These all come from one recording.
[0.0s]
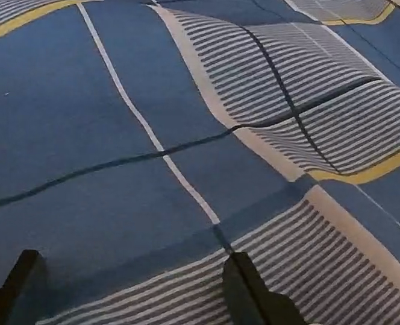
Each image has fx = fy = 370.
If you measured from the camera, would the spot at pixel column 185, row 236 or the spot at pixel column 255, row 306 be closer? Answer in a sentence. Out of the spot at pixel column 185, row 236 and the spot at pixel column 255, row 306, closest to the camera is the spot at pixel column 255, row 306.
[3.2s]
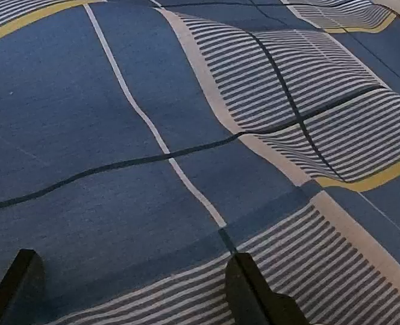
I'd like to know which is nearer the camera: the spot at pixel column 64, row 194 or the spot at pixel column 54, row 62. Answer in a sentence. Out of the spot at pixel column 64, row 194 and the spot at pixel column 54, row 62, closest to the camera is the spot at pixel column 64, row 194.
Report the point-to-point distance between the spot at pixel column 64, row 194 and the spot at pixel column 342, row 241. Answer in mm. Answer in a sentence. Going straight from the spot at pixel column 64, row 194 to the spot at pixel column 342, row 241 covers 104 mm.
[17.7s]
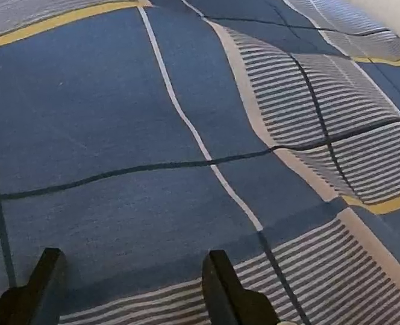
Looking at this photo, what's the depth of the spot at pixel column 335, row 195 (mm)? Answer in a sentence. The distance from the camera to the spot at pixel column 335, row 195 is 159 mm.
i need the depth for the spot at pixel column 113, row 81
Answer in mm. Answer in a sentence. The camera is separated from the spot at pixel column 113, row 81 by 181 mm.
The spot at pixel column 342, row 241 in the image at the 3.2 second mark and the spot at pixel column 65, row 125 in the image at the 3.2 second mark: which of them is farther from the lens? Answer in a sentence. Comparing the spot at pixel column 65, row 125 in the image at the 3.2 second mark and the spot at pixel column 342, row 241 in the image at the 3.2 second mark, the more distant object is the spot at pixel column 65, row 125 in the image at the 3.2 second mark.
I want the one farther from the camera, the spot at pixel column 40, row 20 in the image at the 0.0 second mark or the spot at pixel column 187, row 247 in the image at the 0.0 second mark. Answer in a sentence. From the camera's viewpoint, the farther of the spot at pixel column 40, row 20 in the image at the 0.0 second mark and the spot at pixel column 187, row 247 in the image at the 0.0 second mark is the spot at pixel column 40, row 20 in the image at the 0.0 second mark.
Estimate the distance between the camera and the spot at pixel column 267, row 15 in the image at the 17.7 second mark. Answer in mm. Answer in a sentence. The distance from the camera to the spot at pixel column 267, row 15 in the image at the 17.7 second mark is 310 mm.
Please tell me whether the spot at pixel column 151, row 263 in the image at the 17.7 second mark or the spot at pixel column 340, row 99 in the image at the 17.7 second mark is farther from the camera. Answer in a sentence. Between the spot at pixel column 151, row 263 in the image at the 17.7 second mark and the spot at pixel column 340, row 99 in the image at the 17.7 second mark, the greater distance from the camera belongs to the spot at pixel column 340, row 99 in the image at the 17.7 second mark.
